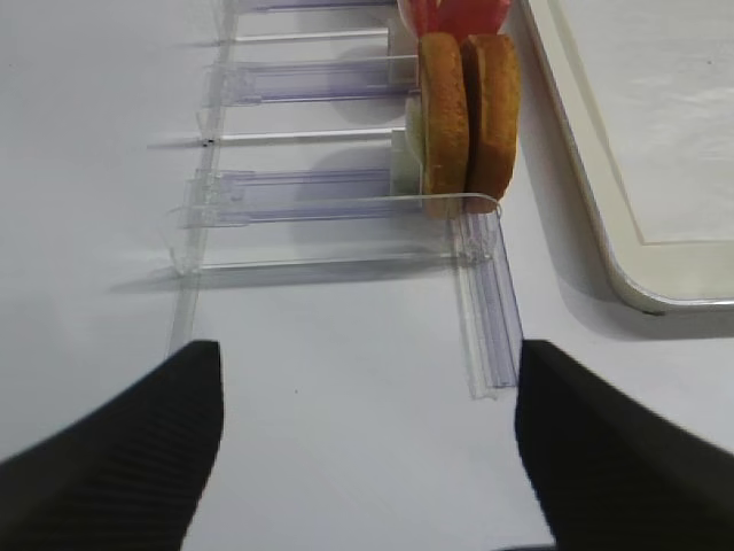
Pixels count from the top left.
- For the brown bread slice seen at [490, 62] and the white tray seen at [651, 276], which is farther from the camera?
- the white tray
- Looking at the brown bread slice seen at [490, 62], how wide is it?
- 23 mm
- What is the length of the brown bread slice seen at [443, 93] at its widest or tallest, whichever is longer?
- 82 mm
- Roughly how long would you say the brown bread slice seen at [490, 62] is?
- 82 mm
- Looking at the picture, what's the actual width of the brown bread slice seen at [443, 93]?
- 22 mm
